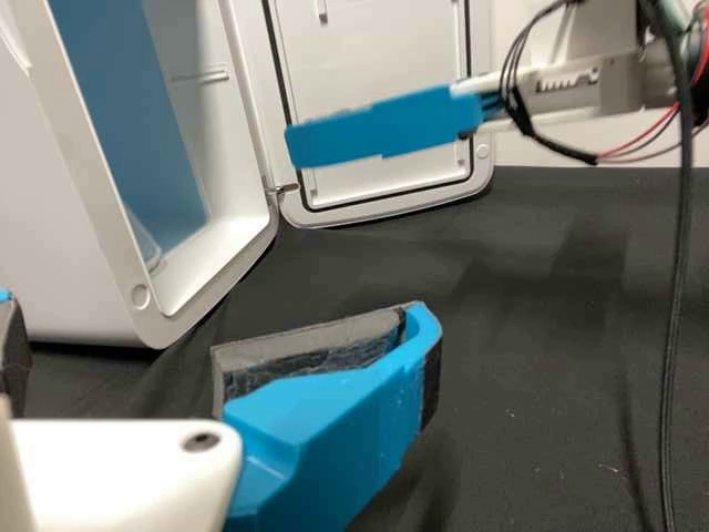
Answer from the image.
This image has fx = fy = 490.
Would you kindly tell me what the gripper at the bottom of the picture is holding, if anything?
The gripper doesn't appear to be holding anything.
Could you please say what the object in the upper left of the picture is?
It's a white, box-like appliance with its door open, resembling a small fridge or incubator.
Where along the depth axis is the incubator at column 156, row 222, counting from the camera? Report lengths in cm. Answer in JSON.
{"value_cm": 52.3}
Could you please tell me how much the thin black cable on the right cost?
I'm afraid the cable's price can't be told from this photo.
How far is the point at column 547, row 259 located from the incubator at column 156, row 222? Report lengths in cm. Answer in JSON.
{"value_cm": 39.1}
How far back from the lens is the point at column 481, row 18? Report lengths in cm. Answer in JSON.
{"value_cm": 53.2}
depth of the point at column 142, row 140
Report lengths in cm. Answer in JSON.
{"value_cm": 49.8}
